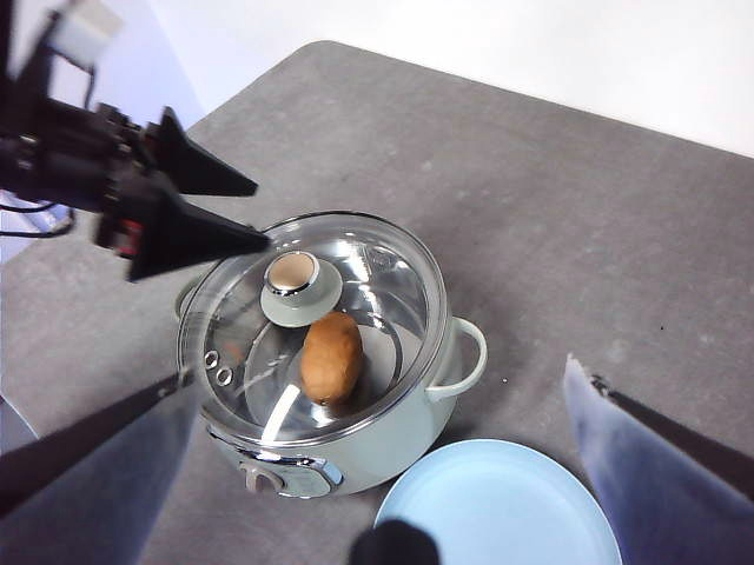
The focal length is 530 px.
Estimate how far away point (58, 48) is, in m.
0.302
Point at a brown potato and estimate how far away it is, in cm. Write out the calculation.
Location: (333, 356)
Edges: (302, 358), (362, 358)
Size in the image = 362 - 302 = 60 px
Real size: about 5.4 cm
Distance = focal length * real size / size in the image = 530 * 5.4 / 60 = 47.7 cm
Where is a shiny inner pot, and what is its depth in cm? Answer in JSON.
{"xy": [244, 358], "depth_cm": 54.3}
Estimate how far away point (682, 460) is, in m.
0.090
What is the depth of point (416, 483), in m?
0.480
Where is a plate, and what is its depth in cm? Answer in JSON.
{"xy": [493, 500], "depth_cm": 47.0}
